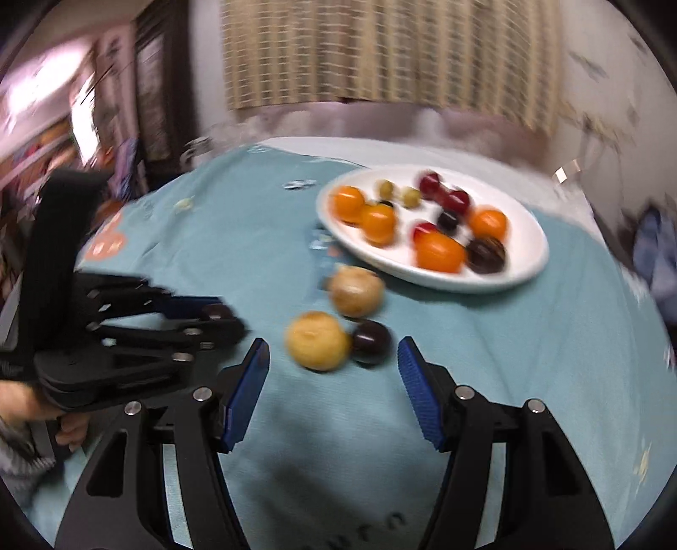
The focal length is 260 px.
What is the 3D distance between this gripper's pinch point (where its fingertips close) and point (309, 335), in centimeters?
2.4

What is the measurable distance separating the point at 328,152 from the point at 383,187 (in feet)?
0.923

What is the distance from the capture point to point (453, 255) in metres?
0.183

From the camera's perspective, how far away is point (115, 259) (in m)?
0.260

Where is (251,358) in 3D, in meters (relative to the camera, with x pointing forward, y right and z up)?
(0.097, -0.033, -0.033)

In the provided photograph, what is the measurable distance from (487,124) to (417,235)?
35.98 inches

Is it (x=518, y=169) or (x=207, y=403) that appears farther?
(x=518, y=169)

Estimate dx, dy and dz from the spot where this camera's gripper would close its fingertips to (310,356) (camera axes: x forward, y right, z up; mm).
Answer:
(18, -15, -10)

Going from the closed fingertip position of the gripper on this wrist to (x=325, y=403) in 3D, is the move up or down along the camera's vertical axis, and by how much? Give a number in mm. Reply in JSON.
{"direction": "down", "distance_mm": 38}

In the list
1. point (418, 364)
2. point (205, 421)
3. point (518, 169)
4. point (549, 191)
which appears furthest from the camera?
point (518, 169)

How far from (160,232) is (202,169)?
252mm

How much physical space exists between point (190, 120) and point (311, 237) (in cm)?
150.6

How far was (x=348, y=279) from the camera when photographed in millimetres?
185

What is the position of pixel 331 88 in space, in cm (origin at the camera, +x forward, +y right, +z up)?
(77.1, -1.2, 68.6)

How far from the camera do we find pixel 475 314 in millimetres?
179

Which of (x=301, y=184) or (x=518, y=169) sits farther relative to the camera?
(x=518, y=169)

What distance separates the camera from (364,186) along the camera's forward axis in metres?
0.330

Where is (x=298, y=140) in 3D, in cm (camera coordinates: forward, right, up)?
(63.7, -9.7, 37.0)

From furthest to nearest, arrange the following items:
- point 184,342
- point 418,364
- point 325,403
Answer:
point 325,403 > point 184,342 > point 418,364

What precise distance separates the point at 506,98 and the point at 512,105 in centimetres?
3.1

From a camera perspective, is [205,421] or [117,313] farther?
[117,313]

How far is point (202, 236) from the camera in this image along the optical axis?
11.33 inches

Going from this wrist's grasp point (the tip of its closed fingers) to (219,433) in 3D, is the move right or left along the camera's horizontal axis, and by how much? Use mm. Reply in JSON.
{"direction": "left", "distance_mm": 35}

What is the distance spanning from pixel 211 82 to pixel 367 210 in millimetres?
1541

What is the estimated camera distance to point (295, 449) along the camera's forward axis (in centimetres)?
11.8

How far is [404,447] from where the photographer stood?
0.115 metres

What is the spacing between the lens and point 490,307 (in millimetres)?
185
